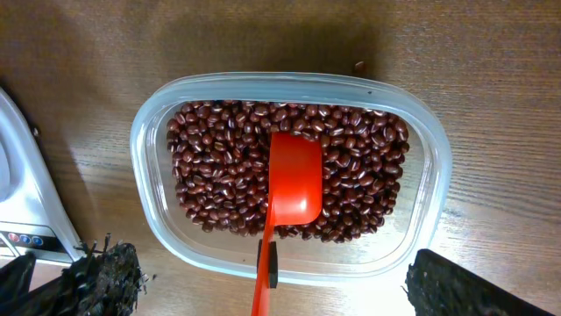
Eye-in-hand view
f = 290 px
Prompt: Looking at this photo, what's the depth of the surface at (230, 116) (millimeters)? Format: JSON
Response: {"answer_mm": 158}

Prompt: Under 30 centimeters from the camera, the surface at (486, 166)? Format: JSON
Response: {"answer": true}

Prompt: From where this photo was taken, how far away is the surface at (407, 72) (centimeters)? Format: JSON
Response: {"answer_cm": 18.2}

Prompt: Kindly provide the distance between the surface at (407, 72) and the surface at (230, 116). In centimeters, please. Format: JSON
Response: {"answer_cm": 11.6}

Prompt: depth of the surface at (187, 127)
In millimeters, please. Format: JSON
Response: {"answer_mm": 162}

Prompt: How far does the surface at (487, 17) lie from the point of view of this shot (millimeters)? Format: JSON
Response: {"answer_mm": 163}

